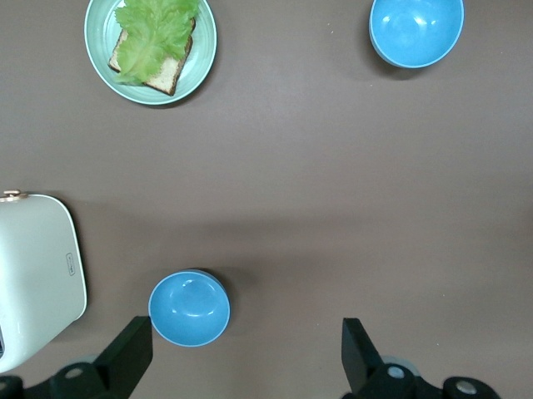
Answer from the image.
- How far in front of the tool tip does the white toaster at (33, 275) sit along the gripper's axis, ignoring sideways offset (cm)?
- 27.8 centimeters.
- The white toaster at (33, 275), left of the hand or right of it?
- Left.
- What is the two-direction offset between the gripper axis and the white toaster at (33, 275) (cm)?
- Left by 31.9 centimeters, down by 6.4 centimeters.
